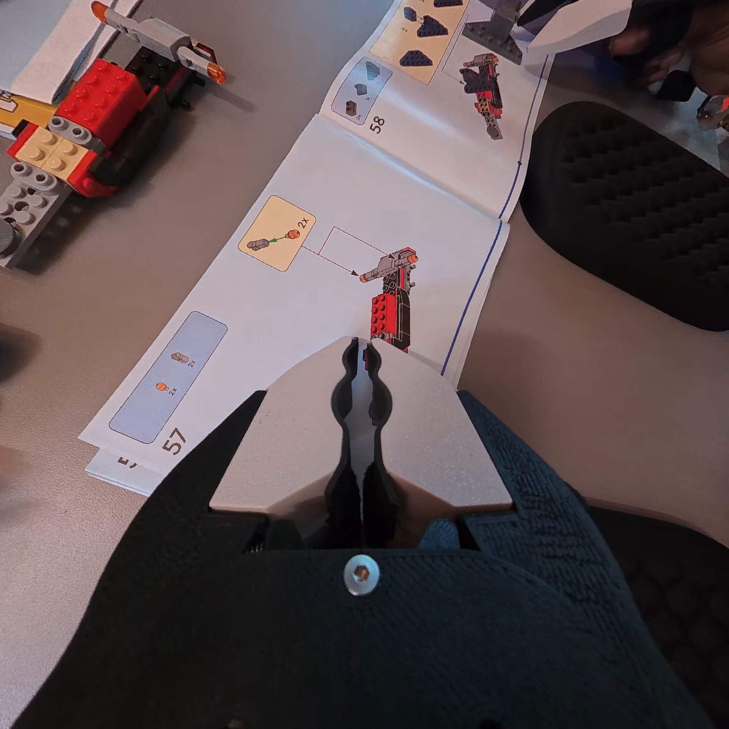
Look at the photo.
How far is the surface at (346, 512) from me, looking through this camera?
1. 24.5 cm
2. 12.7 cm
2. 12.7 cm
Work out how far the surface at (346, 512) is from the surface at (474, 390).
1. 5.8 cm
2. 4.0 cm
3. 8.4 cm
3. 8.4 cm
Tell me the distance between the surface at (111, 160) and the surface at (170, 680).
1. 2.9 cm
2. 18.1 cm
3. 5.4 cm
4. 9.8 cm
2. 18.1 cm
Tell me which of the surface at (170, 680) and the surface at (473, 338) is more distant from the lens.
1. the surface at (473, 338)
2. the surface at (170, 680)
1. the surface at (473, 338)
How far off is the surface at (377, 237) from whoever took this picture?
1. 8.2 cm
2. 16.4 cm
2. 16.4 cm
Find the depth of the surface at (111, 160).
1. 4.4 cm
2. 13.3 cm
3. 23.1 cm
4. 7.7 cm
2. 13.3 cm
distance the surface at (185, 120) and the surface at (377, 237)
1. 11.4 cm
2. 20.6 cm
1. 11.4 cm
